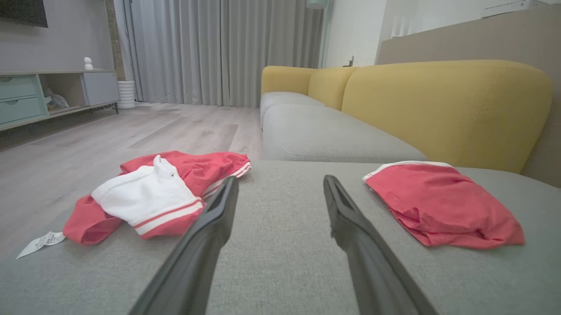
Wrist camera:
**Question:** distance camera the surface at (111, 222)
Roughly is fine. Spell it out.
**Answer:** Twenty-five centimetres

**Question:** What's the camera depth reading for the surface at (240, 265)? Roughly is fine. Spell it out.
**Answer:** Twenty-three centimetres

**Question:** what depth is the surface at (201, 138) at
Roughly is fine. Spell it out.
**Answer:** One hundred eighty-eight centimetres

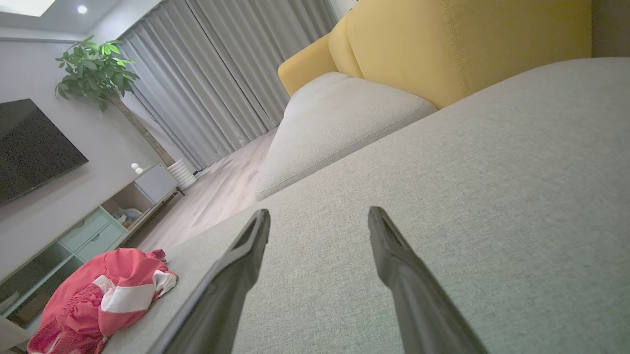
**Question:** distance camera the surface at (509, 203)
Roughly is fine. Spell it out.
**Answer:** Twenty centimetres

**Question:** What's the camera depth reading for the plant at (93, 68)? Roughly is fine. Spell it out.
**Answer:** Two hundred fifty-four centimetres

**Question:** what depth is the garment at (98, 294) at
Roughly is fine. Spell it out.
**Answer:** Thirty-seven centimetres

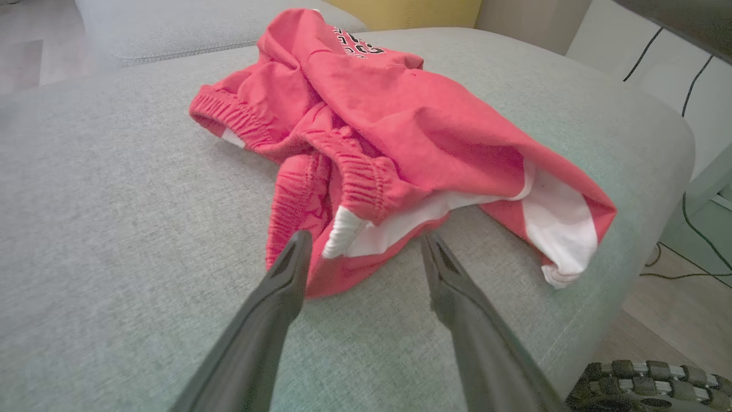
**Question:** distance camera the surface at (235, 185)
Roughly is fine. Spell it out.
**Answer:** Seventeen centimetres

**Question:** What's the camera depth reading for the surface at (173, 388)? Roughly is fine. Spell it out.
**Answer:** Eleven centimetres

**Question:** what depth is the waistband at (357, 168) at
Roughly is fine. Spell it out.
**Answer:** Eleven centimetres

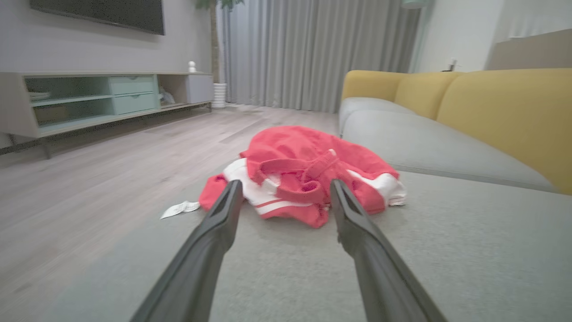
**Question:** distance camera the garment at (309, 174)
Roughly is fine. Spell it out.
**Answer:** Twenty-nine centimetres

**Question:** What's the camera depth reading for the surface at (326, 77)? Roughly is fine. Spell it out.
**Answer:** Three hundred fifty-seven centimetres

**Question:** what depth is the surface at (240, 79) at
Roughly is fine. Spell it out.
**Answer:** Three hundred eighty-five centimetres

